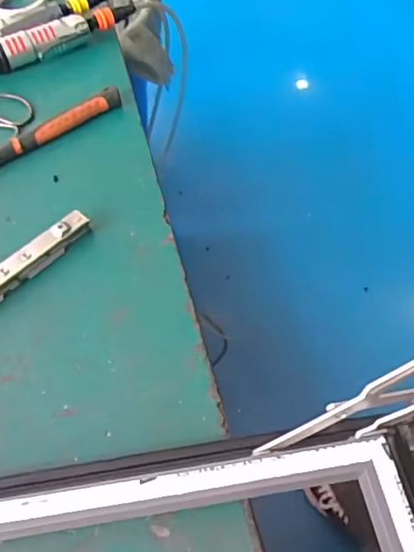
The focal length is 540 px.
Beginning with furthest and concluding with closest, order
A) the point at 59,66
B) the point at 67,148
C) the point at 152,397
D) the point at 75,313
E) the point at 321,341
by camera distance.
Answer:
1. the point at 321,341
2. the point at 59,66
3. the point at 67,148
4. the point at 75,313
5. the point at 152,397

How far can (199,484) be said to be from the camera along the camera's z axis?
0.38 m

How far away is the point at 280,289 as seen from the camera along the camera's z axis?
6.477 feet

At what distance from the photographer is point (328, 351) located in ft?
6.61

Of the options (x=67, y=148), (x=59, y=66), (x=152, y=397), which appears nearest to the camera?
(x=152, y=397)

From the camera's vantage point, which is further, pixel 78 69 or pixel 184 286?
pixel 78 69

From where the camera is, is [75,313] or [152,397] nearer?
[152,397]

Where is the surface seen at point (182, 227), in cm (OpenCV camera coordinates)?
(-7.4, -15.0, 167.1)

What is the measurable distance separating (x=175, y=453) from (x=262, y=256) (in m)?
1.53

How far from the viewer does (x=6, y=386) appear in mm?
456

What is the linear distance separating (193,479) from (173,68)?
1063 millimetres

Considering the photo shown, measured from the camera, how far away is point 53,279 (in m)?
0.51

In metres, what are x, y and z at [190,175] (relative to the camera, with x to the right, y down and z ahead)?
(-0.053, -0.328, 1.766)

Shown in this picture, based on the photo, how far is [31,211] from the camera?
0.57 meters

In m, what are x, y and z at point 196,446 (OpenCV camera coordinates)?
(-0.008, 0.128, 0.414)

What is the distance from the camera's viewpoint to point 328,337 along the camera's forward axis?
2018mm

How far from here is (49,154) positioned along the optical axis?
0.60 m

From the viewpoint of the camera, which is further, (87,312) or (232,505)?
(87,312)

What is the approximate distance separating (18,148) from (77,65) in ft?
0.62

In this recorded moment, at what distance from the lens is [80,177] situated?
593 mm

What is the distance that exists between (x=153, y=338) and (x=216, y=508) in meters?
0.15

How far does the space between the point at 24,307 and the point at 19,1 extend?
0.55 metres

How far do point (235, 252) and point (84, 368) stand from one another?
1.40 metres
